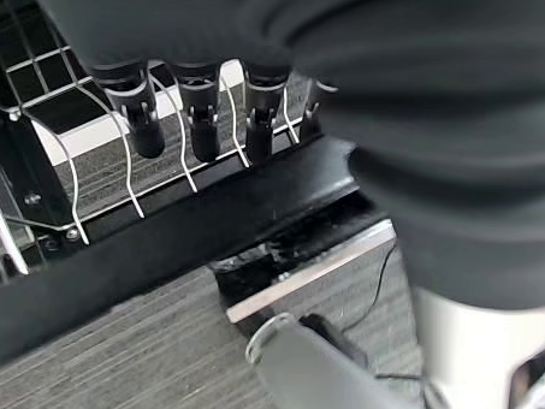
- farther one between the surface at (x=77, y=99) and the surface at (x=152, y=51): The surface at (x=77, y=99).
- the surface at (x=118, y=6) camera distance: 0.071 m.
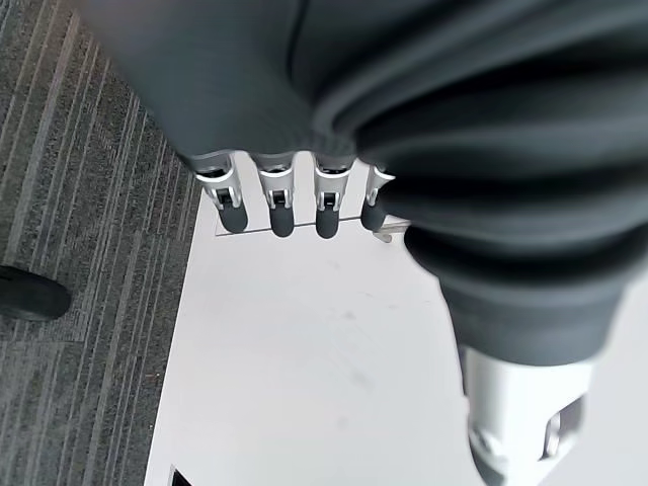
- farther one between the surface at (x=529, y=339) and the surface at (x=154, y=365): The surface at (x=154, y=365).
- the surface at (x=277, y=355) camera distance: 0.426 m.
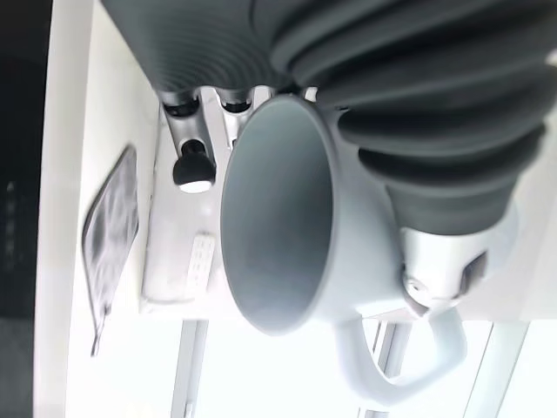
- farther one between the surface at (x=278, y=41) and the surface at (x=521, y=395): The surface at (x=521, y=395).
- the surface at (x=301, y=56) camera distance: 0.060 m.
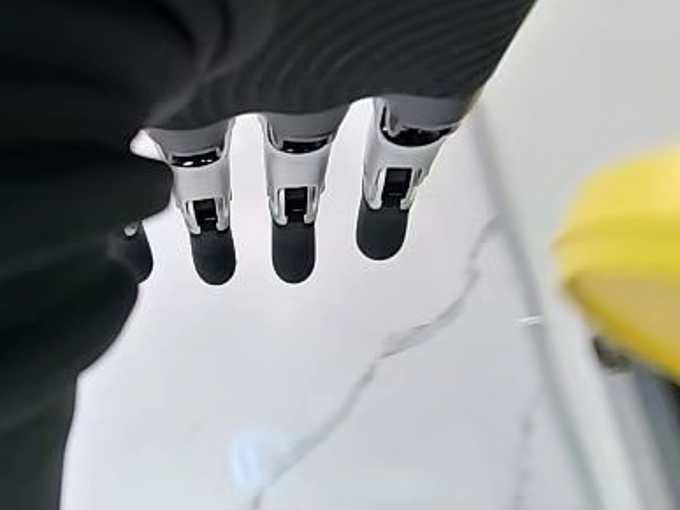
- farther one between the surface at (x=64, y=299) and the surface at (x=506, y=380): The surface at (x=506, y=380).
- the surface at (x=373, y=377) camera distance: 0.516 m.
